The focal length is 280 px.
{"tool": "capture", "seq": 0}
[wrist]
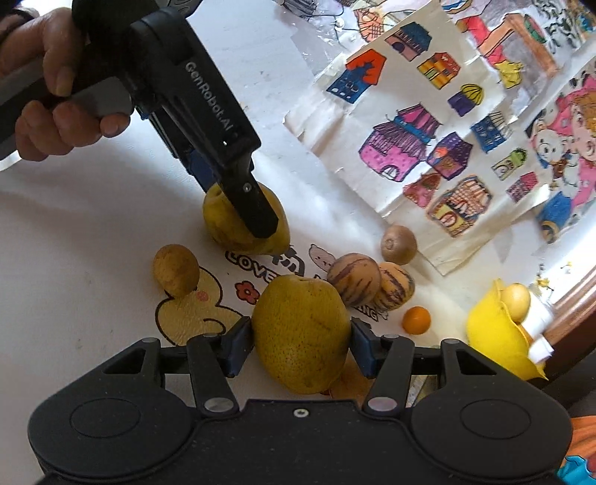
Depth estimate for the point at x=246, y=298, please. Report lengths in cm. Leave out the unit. 18
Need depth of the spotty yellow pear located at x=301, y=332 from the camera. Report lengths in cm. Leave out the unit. 11
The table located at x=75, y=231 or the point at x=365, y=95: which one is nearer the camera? table located at x=75, y=231
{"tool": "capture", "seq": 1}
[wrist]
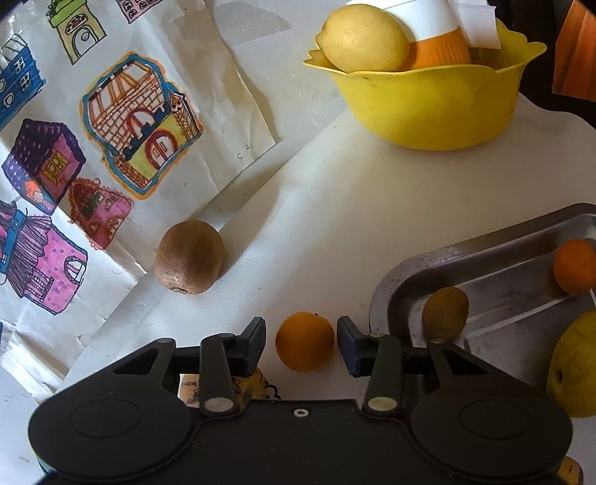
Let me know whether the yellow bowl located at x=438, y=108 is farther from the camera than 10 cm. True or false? true
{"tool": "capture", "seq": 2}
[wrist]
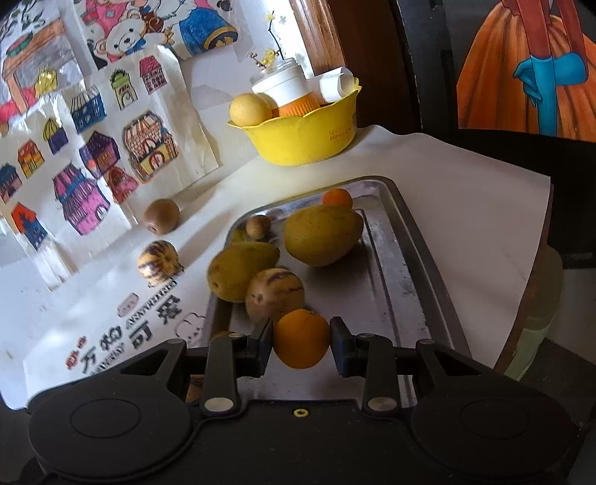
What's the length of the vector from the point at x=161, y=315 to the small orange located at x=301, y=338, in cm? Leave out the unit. 22
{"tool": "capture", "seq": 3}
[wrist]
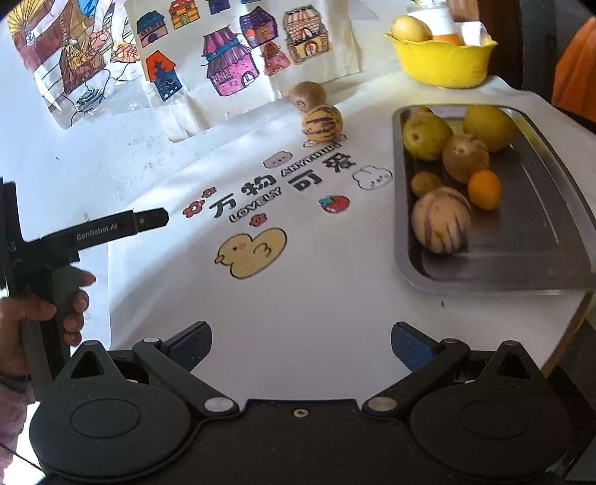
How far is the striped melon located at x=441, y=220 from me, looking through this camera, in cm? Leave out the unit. 17
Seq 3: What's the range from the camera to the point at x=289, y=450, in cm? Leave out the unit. 4
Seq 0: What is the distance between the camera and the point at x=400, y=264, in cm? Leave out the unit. 37
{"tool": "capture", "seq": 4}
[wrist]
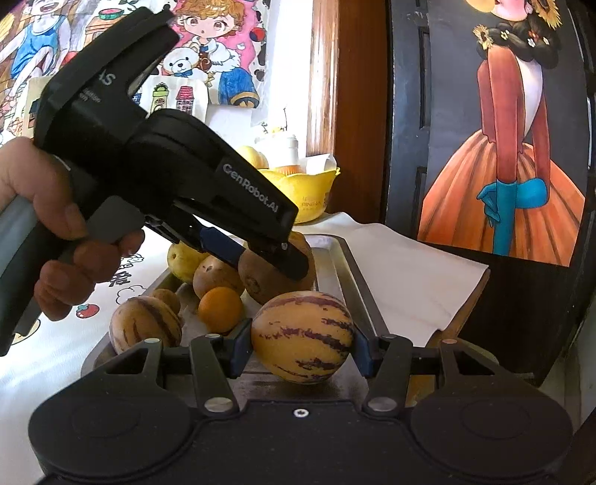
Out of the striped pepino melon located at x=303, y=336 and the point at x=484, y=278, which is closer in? striped pepino melon located at x=303, y=336
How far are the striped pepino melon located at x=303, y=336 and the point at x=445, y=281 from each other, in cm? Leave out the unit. 26
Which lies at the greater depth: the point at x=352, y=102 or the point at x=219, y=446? point at x=352, y=102
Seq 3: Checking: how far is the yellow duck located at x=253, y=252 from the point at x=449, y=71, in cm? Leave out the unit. 42
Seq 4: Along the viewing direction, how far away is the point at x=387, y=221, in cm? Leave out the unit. 74
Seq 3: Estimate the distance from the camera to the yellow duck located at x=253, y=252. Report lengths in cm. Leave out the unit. 25
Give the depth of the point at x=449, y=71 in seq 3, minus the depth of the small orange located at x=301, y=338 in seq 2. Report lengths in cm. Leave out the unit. 20
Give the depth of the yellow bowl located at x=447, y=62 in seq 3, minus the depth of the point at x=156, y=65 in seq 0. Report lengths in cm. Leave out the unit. 24
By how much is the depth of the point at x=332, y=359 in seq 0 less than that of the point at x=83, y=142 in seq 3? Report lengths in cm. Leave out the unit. 18
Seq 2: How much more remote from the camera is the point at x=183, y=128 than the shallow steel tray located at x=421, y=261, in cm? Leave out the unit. 19
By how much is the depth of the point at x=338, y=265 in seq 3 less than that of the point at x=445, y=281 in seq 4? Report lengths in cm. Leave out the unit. 8
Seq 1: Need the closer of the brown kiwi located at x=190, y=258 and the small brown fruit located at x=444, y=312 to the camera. small brown fruit
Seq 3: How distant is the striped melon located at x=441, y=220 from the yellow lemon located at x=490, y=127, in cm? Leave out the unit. 16
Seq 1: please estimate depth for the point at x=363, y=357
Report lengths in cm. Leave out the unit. 9
